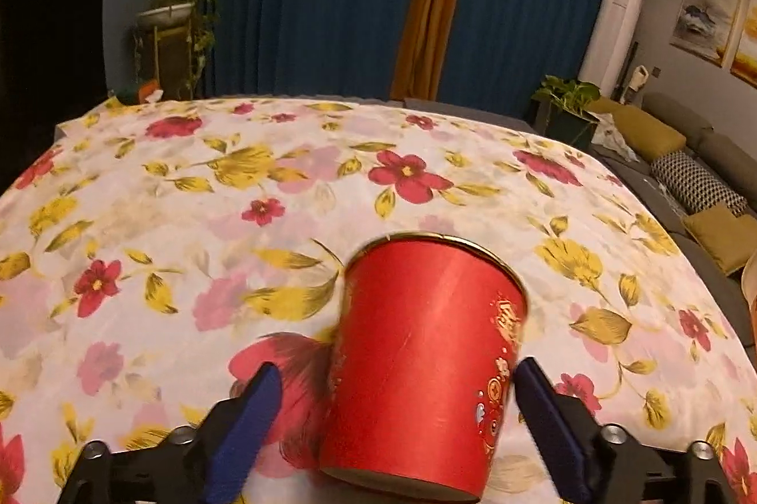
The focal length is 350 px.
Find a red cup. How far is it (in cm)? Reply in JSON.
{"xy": [426, 369], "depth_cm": 9.4}
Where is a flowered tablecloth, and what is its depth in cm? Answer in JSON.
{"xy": [174, 198], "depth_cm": 21.2}
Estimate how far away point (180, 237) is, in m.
0.186
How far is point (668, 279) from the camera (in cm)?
25.3
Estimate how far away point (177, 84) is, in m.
1.362
